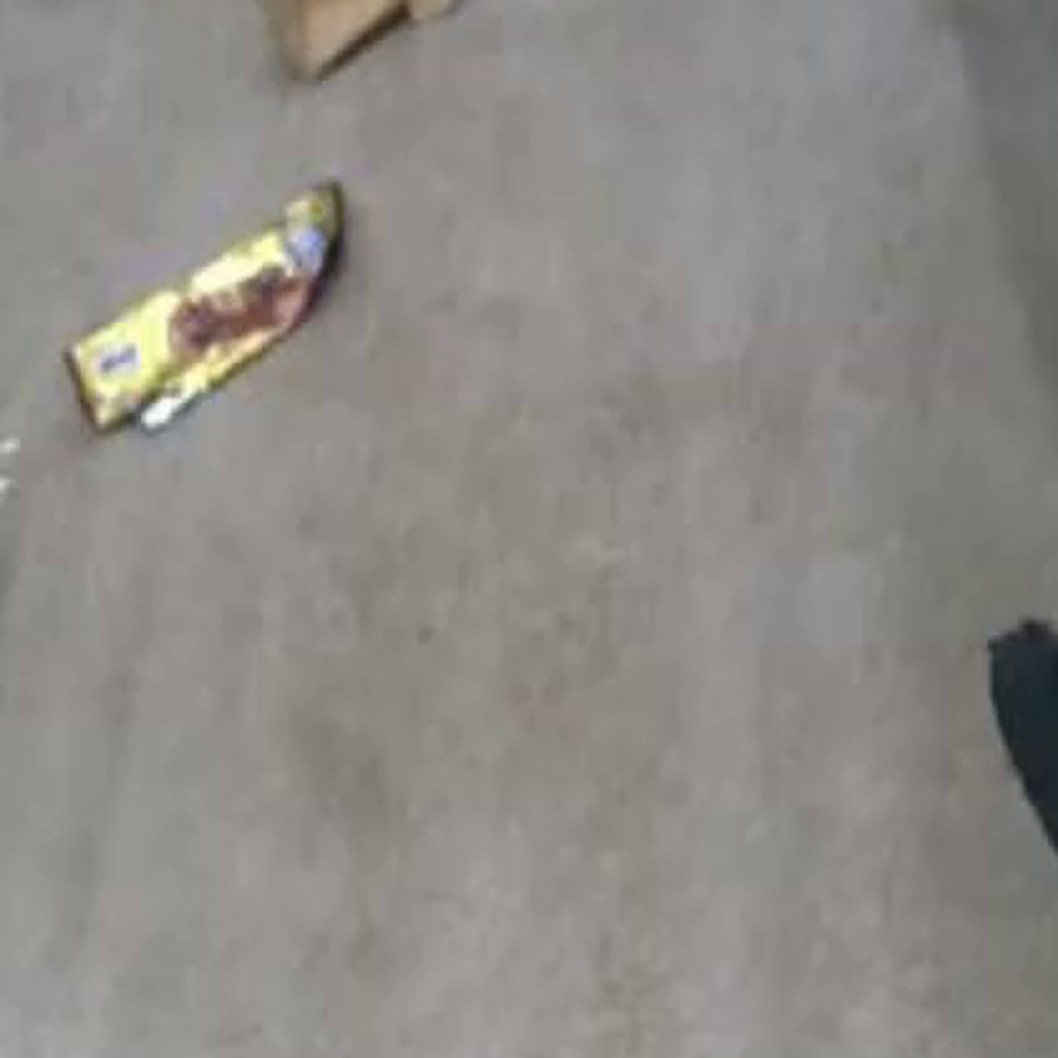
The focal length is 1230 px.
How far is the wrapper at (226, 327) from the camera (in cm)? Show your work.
Physical size ~ 6.6 cm
Endpoints: (194, 276), (249, 363)
Size in the image = sqrt((249 - 194)**2 + (363 - 276)**2) = 103 px
Distance from the camera = focal length * physical size / size in the image = 1230 * 6.6 / 103 = 78.8 cm
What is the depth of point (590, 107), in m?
0.815
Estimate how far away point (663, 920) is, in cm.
52.9
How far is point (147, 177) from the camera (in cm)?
93.9
